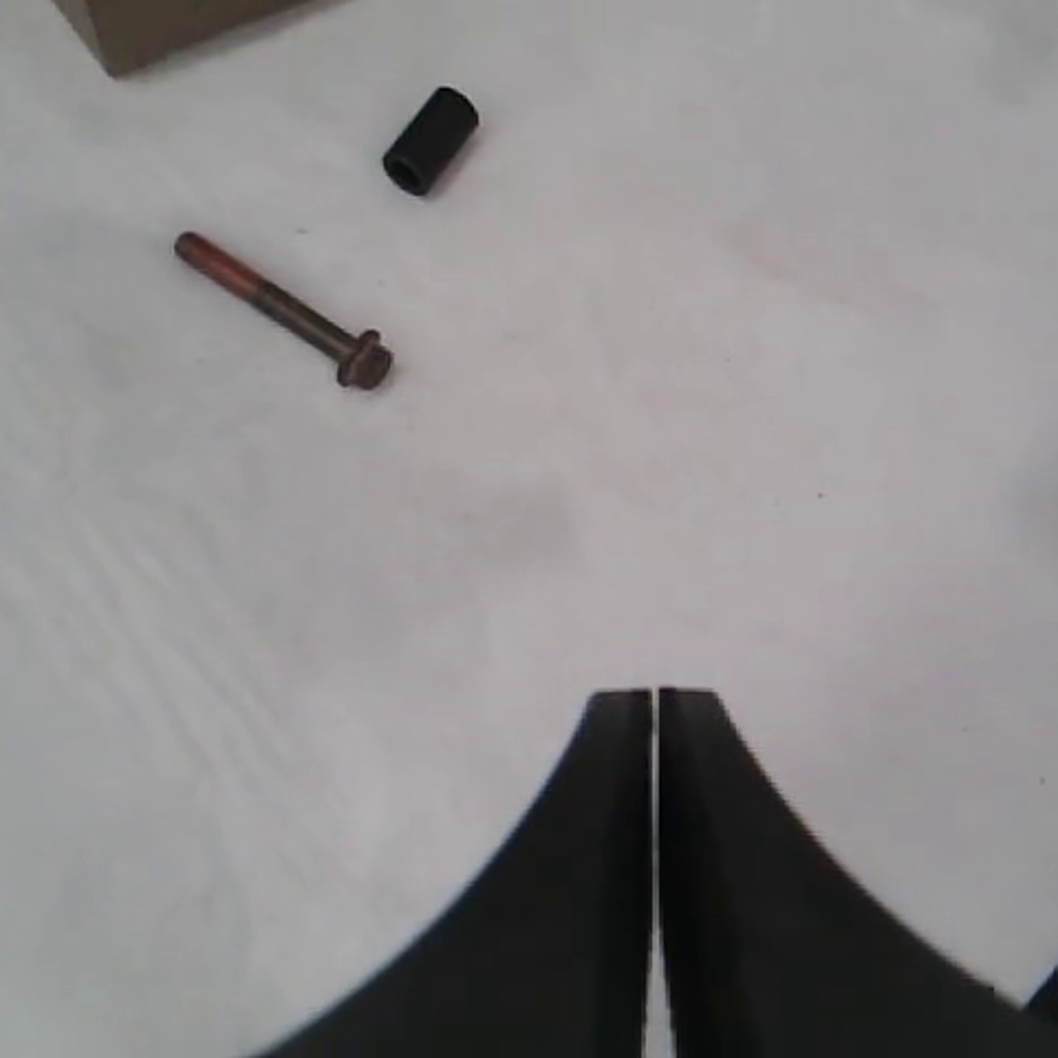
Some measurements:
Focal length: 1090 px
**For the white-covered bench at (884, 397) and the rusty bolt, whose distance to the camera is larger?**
The white-covered bench

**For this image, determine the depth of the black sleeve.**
37 centimeters

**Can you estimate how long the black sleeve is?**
4 centimeters

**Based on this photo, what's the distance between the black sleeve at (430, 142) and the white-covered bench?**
19 centimeters

